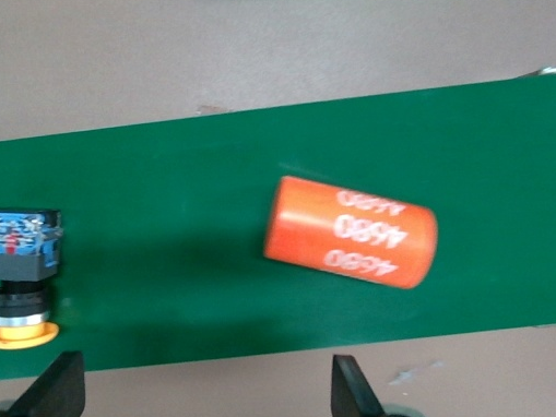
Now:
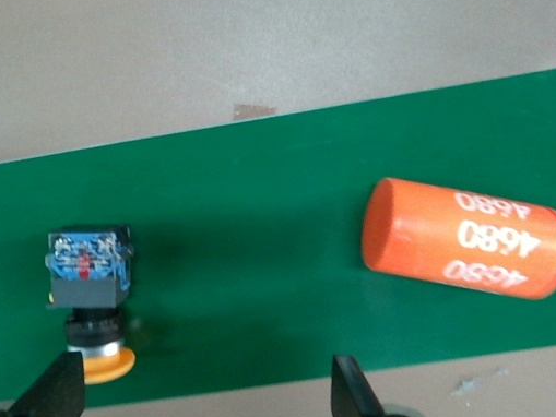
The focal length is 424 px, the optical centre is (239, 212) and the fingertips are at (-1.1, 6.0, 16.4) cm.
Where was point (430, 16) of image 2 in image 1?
[376, 34]
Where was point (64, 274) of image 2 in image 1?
out of view
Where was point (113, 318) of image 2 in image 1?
[36, 292]
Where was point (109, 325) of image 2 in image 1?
[32, 298]
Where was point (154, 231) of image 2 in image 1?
[86, 217]
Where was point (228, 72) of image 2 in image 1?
[192, 75]
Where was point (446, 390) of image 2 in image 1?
[385, 379]
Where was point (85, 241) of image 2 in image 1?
[13, 221]
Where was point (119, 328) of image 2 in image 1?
[43, 301]
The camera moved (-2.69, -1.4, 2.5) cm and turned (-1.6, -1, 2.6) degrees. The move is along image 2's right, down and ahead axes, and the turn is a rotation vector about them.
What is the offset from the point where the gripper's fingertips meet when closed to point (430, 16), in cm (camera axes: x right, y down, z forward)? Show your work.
Same point in image 1: (376, 34)
Lens distortion: small
Corrected for the turn = (376, 34) rotated by (1.6, 1, -2.6) degrees = (377, 12)
Parallax in x = 377 − 430 = -53 px
Pixels from centre = 377 − 239 = 138 px
Depth = (focal length × move right − pixels from centre × move ahead) / parallax = (424 × (-2.69) − 138 × 2.5) / (-53) = (-1140.56 − 345) / (-53) = -1485.56 / (-53) = 28.0 cm
Right of the camera ≈ 12.7 cm
Down from the camera ≈ -13.0 cm
Offset = (right, down, depth) − fingertips = (12.7, -13.0, 28.0) − (-1.1, 6.0, 16.4) = (13.8, -19.0, 11.6) cm
Is that point where the fingertips would close? no
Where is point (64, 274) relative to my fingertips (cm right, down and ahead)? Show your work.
Same point in image 1: out of view, so can't triangulate
Depth by eye ≈ 21.1 cm
Right of the camera = (x − centre x) × depth / focal length = (64 − 239) × 21.1 / 424 = -8.7 cm
Down from the camera = (y − centre y) × depth / focal length = (274 − 212) × 21.1 / 424 = 3.1 cm
Offset = (right, down, depth) − fingertips = (-8.7, 3.1, 21.1) − (-1.1, 6.0, 16.4) = (-7.6, -2.9, 4.7) cm
Is that point where the fingertips would close? no
